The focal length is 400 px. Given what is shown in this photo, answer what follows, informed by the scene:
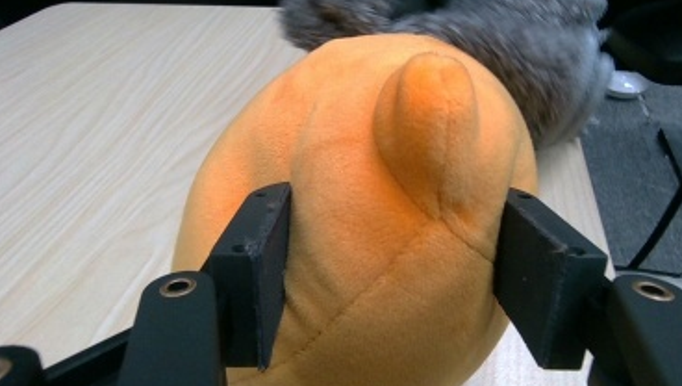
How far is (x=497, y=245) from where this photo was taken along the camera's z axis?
3.62 inches

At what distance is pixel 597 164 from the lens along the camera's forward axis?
1.204 m

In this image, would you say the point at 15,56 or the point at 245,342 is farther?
the point at 15,56

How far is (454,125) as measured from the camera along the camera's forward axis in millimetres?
81

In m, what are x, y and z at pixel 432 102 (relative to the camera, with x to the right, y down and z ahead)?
(0.019, -0.018, 0.080)

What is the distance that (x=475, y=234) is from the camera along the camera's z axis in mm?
87

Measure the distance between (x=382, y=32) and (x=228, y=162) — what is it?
0.087 meters

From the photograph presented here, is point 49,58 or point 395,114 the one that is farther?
point 49,58

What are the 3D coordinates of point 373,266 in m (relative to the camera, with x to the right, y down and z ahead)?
(0.007, 0.016, 0.086)

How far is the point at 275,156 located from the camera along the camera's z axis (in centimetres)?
10.3

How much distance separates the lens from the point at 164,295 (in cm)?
6.4

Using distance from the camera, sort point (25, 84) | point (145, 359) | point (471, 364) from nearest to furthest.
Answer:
point (145, 359) → point (471, 364) → point (25, 84)

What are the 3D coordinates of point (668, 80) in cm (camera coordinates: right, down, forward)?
(21.4, -7.4, 25.4)

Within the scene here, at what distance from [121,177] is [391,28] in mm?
203

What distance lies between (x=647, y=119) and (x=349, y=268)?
165.7cm

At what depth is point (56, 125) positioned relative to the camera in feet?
1.034

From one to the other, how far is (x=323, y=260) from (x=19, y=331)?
7.29 inches

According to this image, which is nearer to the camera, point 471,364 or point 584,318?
point 584,318

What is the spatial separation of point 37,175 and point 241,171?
241mm

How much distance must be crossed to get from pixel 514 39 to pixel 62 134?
31.7cm

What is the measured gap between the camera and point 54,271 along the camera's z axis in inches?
8.43

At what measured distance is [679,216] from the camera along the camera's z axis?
1043 millimetres

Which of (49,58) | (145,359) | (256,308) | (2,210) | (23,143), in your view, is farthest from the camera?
(49,58)
